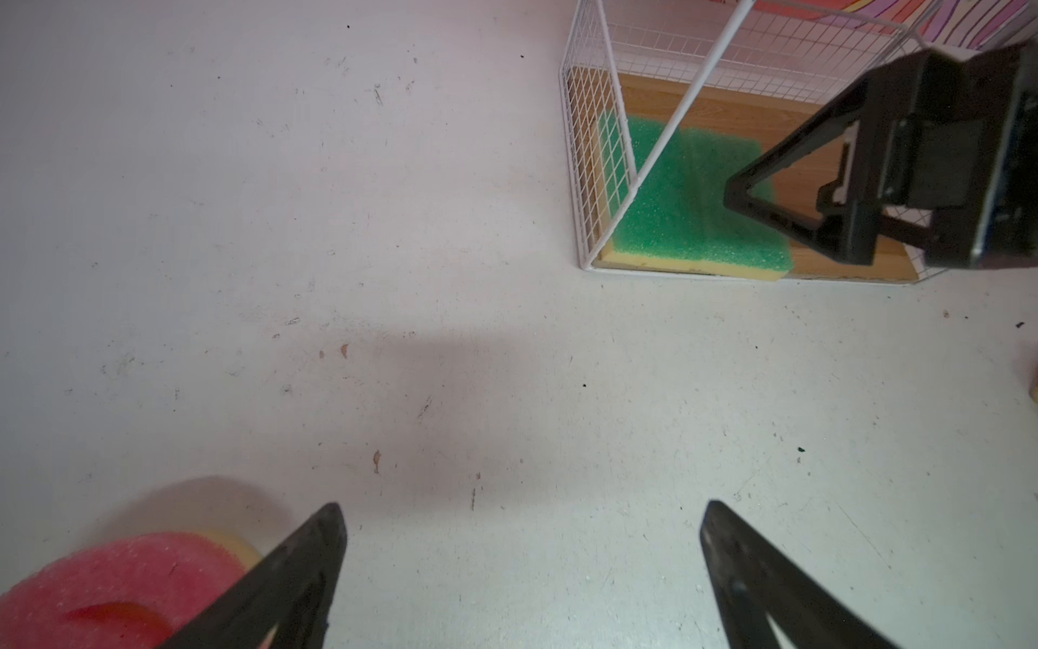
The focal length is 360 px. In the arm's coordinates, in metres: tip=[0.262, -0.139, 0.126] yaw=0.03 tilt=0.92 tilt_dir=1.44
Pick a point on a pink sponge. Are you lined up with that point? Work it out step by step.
Pink sponge: at (113, 598)
Spot straight below the gripper: (477, 510)
Gap right in the image ≈ -0.136 m
Gap up in the image ≈ -0.025 m
Image right, in the arm's axes = (cos(yaw), sin(yaw)) = (cos(0.03), sin(0.03)) = (1.000, 0.030)
Image up, in the arm's axes = (-sin(yaw), cos(yaw)) = (-0.030, 1.000)
Move = gap right × image right + gap up × image up = -0.136 × (1.000, 0.030) + (-0.025) × (-0.030, 1.000) = (-0.135, -0.029) m
New position = tip + move = (0.262, -0.139) + (-0.135, -0.029) = (0.127, -0.168) m
Distance to move = √((-0.135)² + (-0.029)²) = 0.138 m
Lined up (within 0.02 m)? 0.138 ≥ 0.02, so no
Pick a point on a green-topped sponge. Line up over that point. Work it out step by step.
Green-topped sponge: at (679, 233)
Spot straight below the gripper: (477, 510)
Gap right in the image ≈ 0.127 m
Gap up in the image ≈ 0.161 m
Image right, in the arm's axes = (cos(yaw), sin(yaw)) = (cos(0.03), sin(0.03)) = (1.000, 0.030)
Image up, in the arm's axes = (-sin(yaw), cos(yaw)) = (-0.030, 1.000)
Move = gap right × image right + gap up × image up = 0.127 × (1.000, 0.030) + 0.161 × (-0.030, 1.000) = (0.122, 0.165) m
New position = tip + move = (0.262, -0.139) + (0.122, 0.165) = (0.384, 0.026) m
Distance to move = √(0.122² + 0.165²) = 0.205 m
Lined up before the move (within 0.02 m)? 0.205 ≥ 0.02, so no
